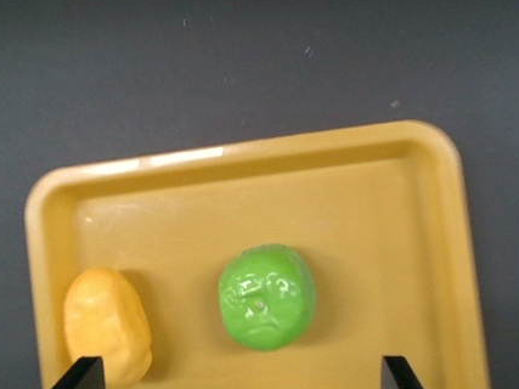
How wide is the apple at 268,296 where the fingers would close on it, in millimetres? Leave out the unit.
66
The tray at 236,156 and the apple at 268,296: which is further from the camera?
tray
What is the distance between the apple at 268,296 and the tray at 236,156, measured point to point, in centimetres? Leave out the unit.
11.1
